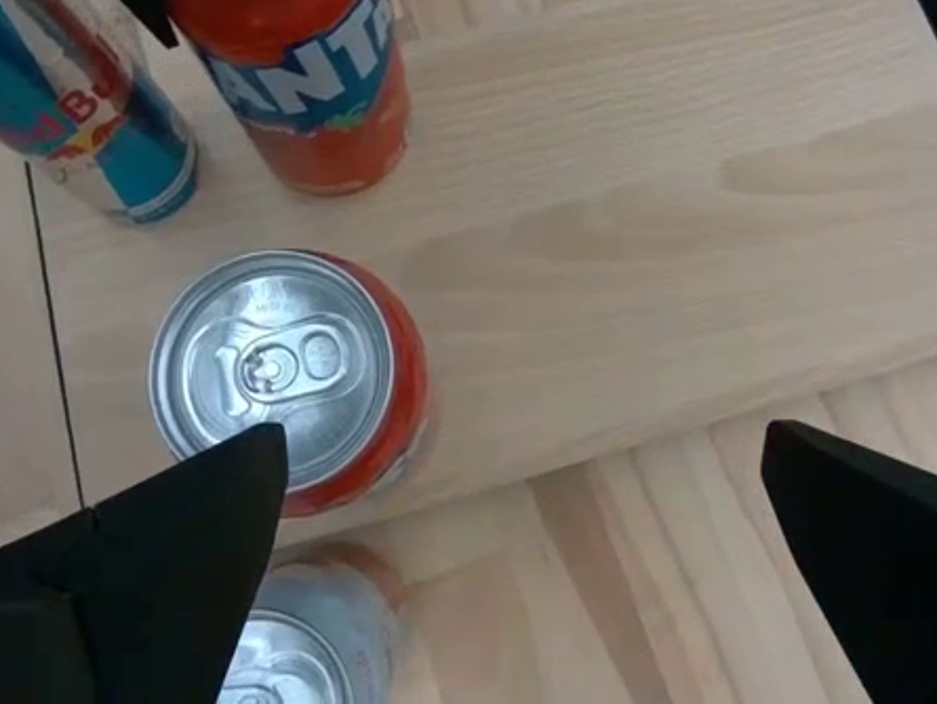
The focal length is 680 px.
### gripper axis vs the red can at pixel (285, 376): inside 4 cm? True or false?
False

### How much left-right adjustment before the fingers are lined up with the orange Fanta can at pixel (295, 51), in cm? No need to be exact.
My estimate is 6 cm to the left.

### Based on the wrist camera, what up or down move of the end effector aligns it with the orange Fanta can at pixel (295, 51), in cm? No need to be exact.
Go 6 cm up.

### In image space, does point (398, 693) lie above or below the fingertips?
In the image, point (398, 693) is below the fingertips.

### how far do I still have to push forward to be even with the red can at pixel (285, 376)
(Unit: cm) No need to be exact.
4 cm ahead.

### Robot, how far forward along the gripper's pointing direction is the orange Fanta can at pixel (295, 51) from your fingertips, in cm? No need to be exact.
11 cm from the fingertips.

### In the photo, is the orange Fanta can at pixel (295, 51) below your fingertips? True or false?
False.

